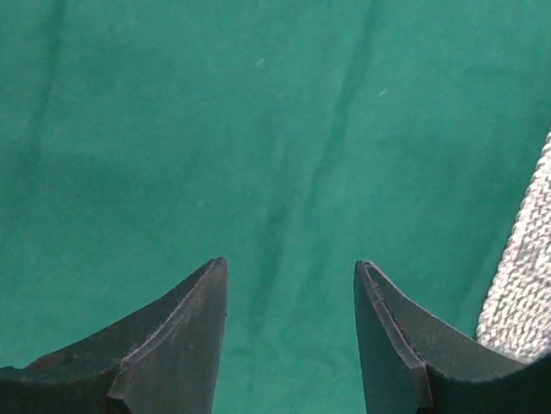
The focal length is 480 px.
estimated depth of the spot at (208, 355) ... 124 millimeters.
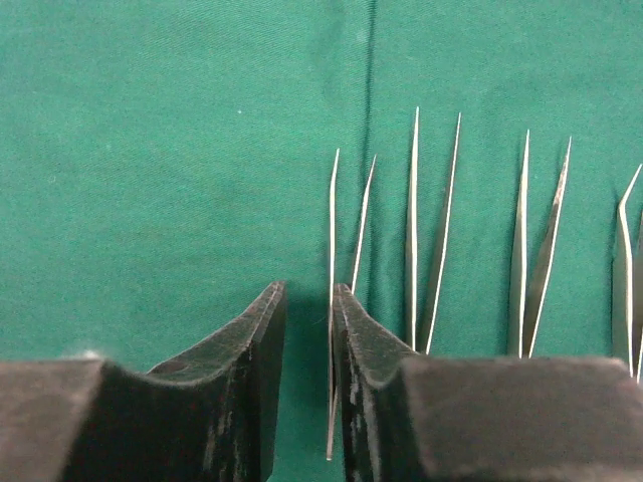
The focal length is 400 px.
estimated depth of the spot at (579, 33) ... 153 millimeters.
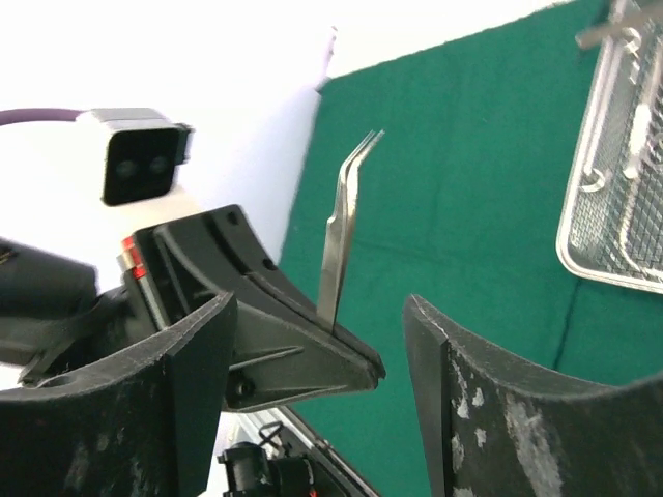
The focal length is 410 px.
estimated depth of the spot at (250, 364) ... 196 millimeters.
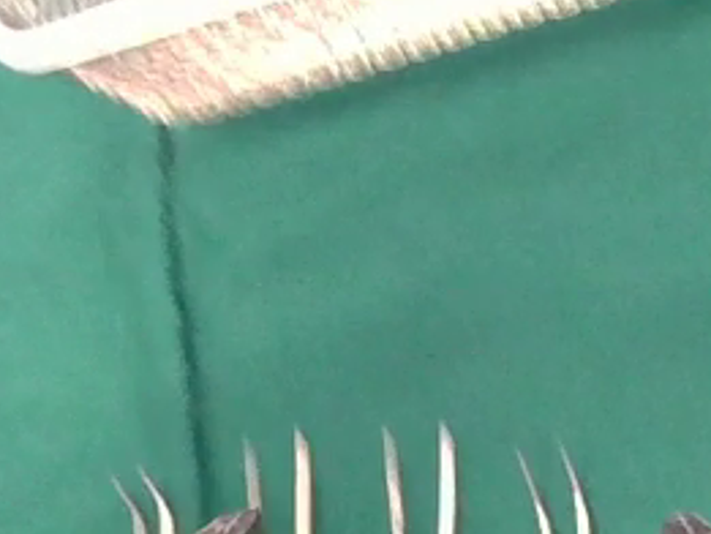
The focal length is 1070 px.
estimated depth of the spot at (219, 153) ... 335 millimeters.
